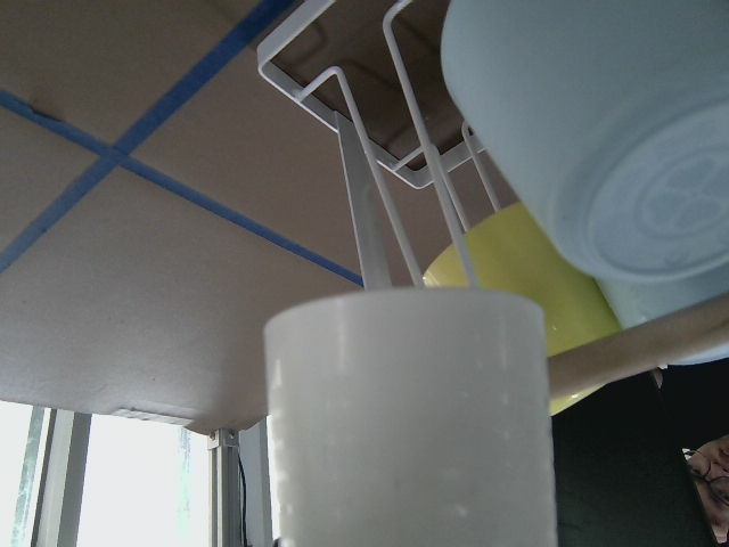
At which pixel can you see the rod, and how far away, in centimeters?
[638, 341], 15.6 centimeters

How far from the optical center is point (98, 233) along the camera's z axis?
341mm

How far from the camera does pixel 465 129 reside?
291mm

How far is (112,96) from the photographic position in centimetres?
25.5

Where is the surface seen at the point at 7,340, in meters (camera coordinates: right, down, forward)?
(-0.304, 0.058, 0.445)

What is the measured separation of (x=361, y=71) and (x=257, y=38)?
0.053 metres

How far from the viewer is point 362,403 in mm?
88

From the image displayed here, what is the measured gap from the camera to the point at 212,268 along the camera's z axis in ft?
1.298

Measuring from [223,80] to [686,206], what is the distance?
215mm

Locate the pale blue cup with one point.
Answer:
(591, 124)

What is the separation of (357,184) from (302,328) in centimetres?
17.4

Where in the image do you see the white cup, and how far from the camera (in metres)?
[409, 422], 0.087 metres

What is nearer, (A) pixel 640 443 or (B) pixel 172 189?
(B) pixel 172 189

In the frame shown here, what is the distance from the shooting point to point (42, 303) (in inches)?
15.91

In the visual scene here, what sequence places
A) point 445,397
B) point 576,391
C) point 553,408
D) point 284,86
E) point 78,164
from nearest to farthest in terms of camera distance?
1. point 445,397
2. point 576,391
3. point 553,408
4. point 284,86
5. point 78,164

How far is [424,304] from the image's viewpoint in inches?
3.52

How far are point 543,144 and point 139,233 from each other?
29.9 centimetres

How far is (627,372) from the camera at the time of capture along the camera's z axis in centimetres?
16.0

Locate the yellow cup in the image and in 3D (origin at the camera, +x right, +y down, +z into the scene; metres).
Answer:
[514,263], at (0.063, -0.003, 0.225)

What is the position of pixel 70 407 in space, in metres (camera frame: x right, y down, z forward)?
(-0.334, 0.153, 0.594)

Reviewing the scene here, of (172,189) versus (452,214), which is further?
(172,189)
